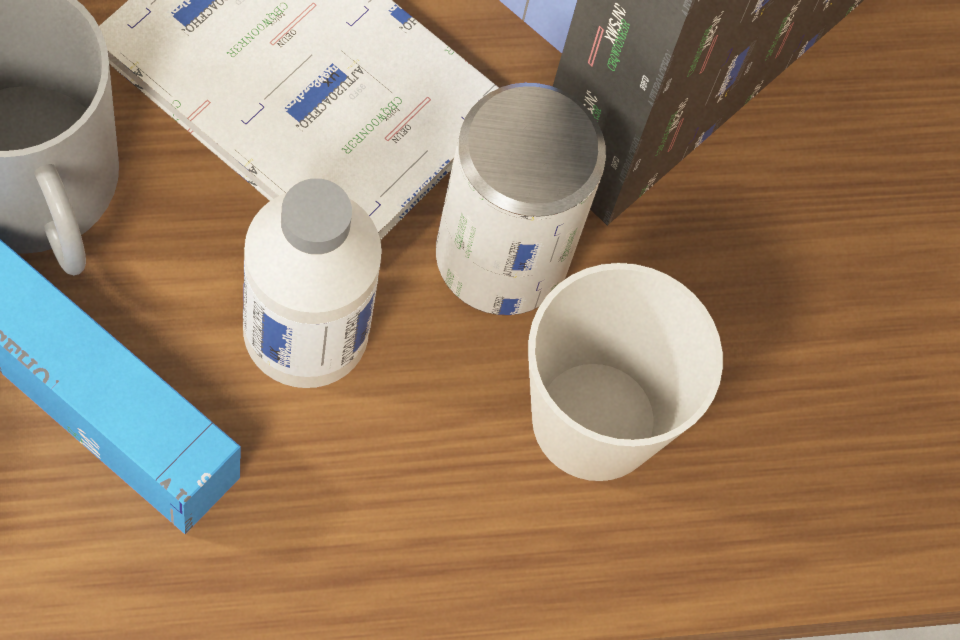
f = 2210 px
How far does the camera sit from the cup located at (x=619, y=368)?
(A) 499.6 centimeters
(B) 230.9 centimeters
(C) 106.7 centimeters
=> C
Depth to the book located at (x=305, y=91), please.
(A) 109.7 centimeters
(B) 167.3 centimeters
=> A
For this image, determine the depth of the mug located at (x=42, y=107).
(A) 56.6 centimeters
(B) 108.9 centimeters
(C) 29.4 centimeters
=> B
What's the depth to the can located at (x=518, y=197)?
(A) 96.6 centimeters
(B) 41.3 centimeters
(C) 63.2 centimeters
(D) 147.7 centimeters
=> A
